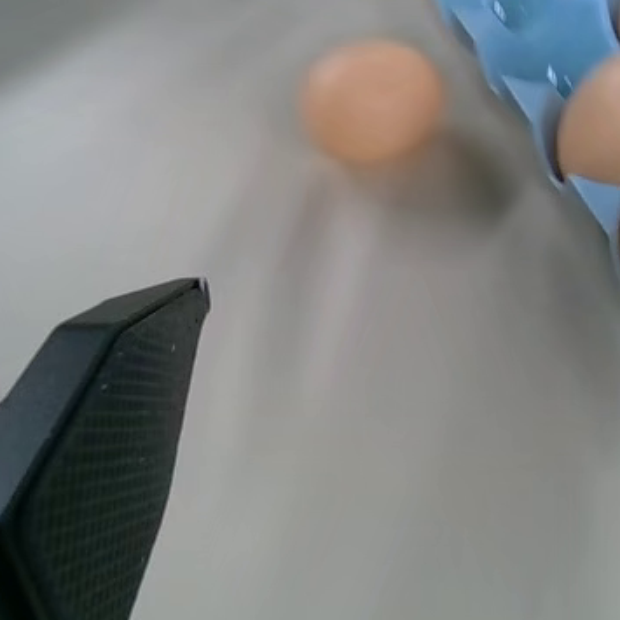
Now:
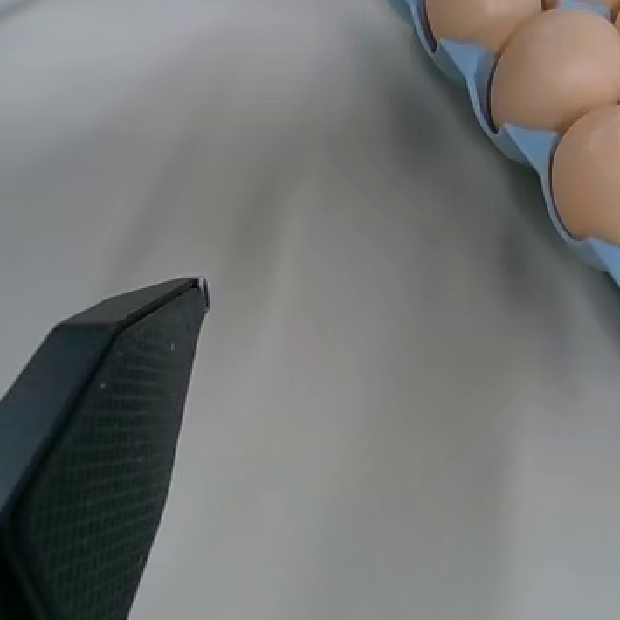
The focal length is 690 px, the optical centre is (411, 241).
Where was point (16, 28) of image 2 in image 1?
[78, 57]
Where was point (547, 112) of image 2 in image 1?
[618, 164]
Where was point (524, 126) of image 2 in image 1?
[593, 179]
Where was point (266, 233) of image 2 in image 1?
[312, 280]
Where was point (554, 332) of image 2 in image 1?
[619, 407]
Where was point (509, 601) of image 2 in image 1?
out of view
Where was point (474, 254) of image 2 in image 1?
[533, 312]
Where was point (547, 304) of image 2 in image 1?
[612, 374]
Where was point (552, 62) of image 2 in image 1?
out of view
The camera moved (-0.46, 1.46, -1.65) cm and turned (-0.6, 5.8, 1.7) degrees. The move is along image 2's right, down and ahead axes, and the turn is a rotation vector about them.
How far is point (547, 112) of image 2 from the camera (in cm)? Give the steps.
Same point in image 1: (618, 164)
Lens distortion: small
With the camera's turn undone = (618, 164) rotated by (0.6, -5.8, -1.7) degrees = (542, 154)
Parallax in y = 154 - 112 = 42 px
Pixels from centre = 154 - 241 = -87 px
Depth = (focal length · move down - pixels from centre · move ahead) / parallax = (690 · 1.46 - (-87) · (-1.65)) / 42 = (1007.4 - 143.55) / 42 = 863.85 / 42 = 20.6 cm
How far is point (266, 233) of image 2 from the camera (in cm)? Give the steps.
Same point in image 1: (312, 280)
Lens distortion: small
With the camera's turn undone = (312, 280) rotated by (0.6, -5.8, -1.7) degrees = (241, 277)
Parallax in y = 277 - 233 = 44 px
Pixels from centre = 277 - 241 = 36 px
Depth = (focal length · move down - pixels from centre · move ahead) / parallax = (690 · 1.46 - 36 · (-1.65)) / 44 = (1007.4 - (-59.4)) / 44 = 1066.8 / 44 = 24.2 cm
